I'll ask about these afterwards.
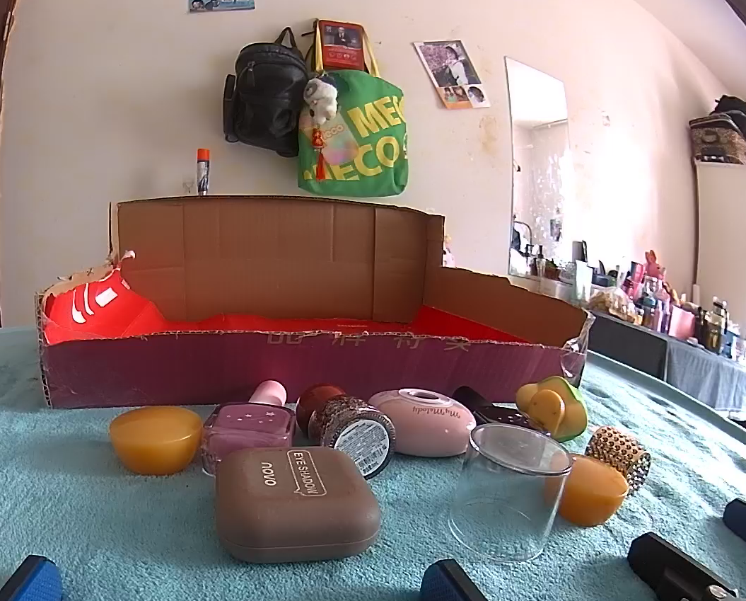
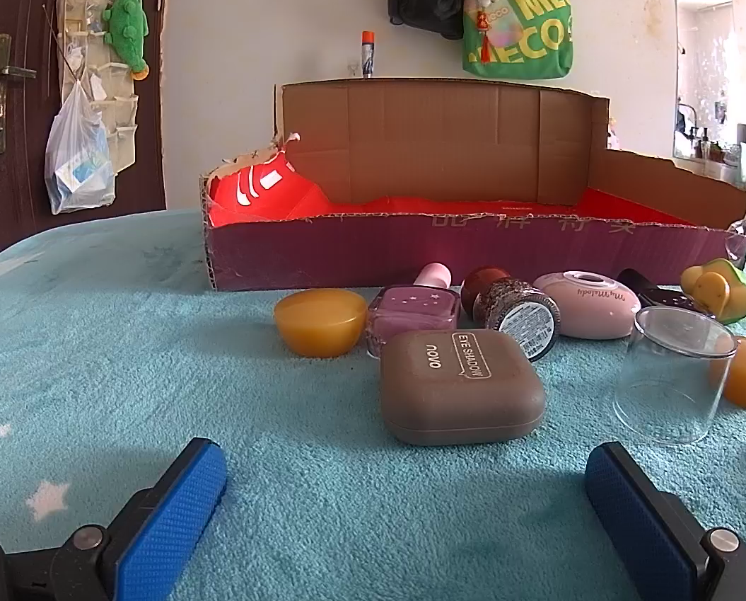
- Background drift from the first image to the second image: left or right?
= right
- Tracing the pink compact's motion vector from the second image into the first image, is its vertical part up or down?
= down
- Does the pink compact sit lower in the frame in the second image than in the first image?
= no
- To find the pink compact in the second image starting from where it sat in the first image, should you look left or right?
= right
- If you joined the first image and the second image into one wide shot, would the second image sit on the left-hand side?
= yes
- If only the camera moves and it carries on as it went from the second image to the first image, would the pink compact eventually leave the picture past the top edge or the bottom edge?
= the bottom edge
